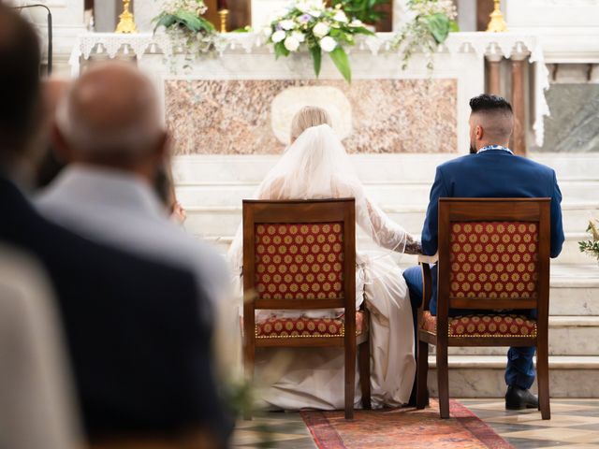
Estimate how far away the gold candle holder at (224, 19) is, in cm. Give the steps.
Edge pixels: (223, 9), (221, 33)
Actual size ≈ 20.0 cm
Size in the image = sqrt((223 - 221)^2 + (33 - 9)^2) = 24 px
Focal length ≈ 2050 px
Depth = focal length * actual size / size in the image = 2050 * 20.0 / 24 = 1708.3 cm
